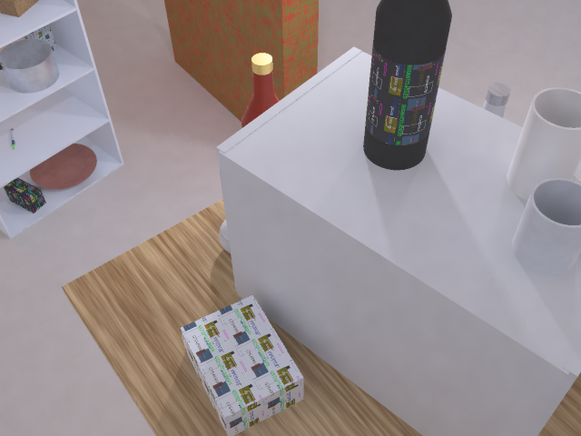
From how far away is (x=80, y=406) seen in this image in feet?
6.250

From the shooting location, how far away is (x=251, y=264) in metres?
0.930

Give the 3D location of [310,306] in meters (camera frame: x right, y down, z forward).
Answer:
(0.026, 0.120, 0.879)

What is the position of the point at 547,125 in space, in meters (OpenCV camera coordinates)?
(0.261, -0.093, 0.660)

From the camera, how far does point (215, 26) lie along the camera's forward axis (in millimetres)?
2486

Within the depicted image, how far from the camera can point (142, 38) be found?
10.275 ft

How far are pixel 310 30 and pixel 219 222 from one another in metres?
1.240

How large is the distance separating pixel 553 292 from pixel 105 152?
2214mm

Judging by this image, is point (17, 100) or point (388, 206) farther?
point (17, 100)

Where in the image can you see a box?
[242, 365]

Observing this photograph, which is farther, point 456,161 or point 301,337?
point 301,337

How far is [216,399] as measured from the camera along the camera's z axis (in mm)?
847

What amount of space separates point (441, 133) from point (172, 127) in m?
2.027

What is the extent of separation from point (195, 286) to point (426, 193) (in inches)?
17.70

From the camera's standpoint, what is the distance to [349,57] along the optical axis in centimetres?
92.0

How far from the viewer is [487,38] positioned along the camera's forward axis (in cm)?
308.9

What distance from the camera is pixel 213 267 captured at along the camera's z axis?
1.068m
